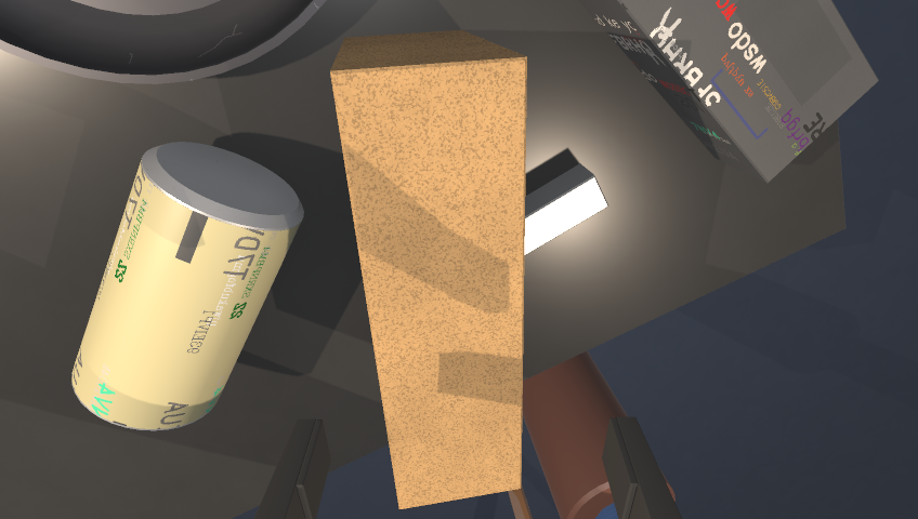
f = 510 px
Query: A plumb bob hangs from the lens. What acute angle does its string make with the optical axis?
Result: approx. 29°
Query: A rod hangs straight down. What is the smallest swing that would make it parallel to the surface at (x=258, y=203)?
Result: approx. 0°
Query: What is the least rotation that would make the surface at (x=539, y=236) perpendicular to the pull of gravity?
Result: approx. 0°
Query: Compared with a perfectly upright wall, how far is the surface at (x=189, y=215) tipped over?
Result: approx. 79°
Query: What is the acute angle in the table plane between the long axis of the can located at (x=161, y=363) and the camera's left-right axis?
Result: approx. 60°
